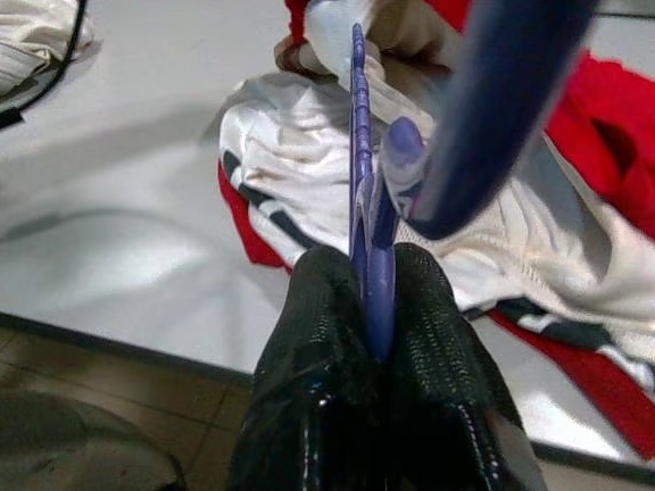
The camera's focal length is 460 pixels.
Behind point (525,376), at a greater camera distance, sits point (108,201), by 10.2 cm.
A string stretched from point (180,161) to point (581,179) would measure 28.8 cm.
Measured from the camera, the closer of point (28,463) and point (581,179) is point (581,179).
